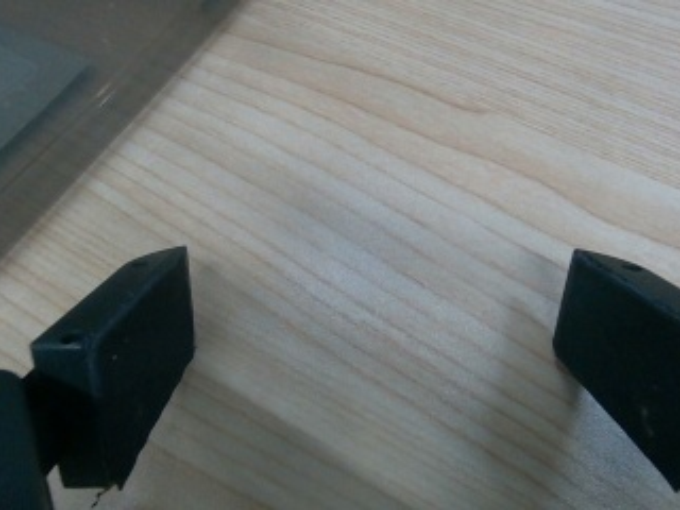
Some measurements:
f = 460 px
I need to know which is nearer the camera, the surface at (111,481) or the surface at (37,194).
the surface at (111,481)
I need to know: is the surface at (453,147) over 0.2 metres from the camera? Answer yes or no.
no
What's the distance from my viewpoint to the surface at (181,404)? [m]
0.095 metres
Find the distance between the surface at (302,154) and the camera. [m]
0.126 metres
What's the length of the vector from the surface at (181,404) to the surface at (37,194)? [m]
0.070 metres
